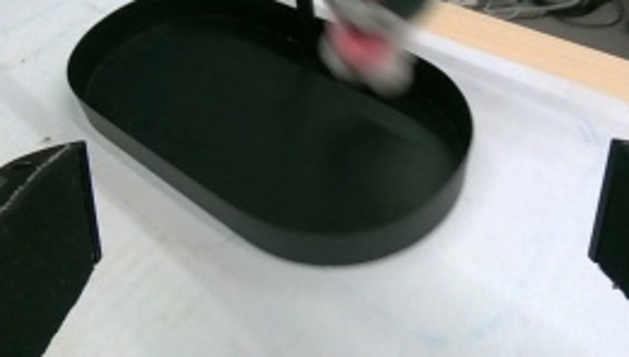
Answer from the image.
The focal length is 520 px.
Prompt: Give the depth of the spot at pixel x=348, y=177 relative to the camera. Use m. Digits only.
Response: 0.305

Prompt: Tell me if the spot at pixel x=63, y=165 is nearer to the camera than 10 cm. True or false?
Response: True

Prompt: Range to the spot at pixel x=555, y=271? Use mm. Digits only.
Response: 258

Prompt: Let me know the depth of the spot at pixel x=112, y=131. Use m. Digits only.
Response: 0.322

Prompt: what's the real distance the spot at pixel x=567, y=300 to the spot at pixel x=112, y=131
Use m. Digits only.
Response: 0.267

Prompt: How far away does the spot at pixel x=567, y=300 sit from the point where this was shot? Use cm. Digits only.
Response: 24.8

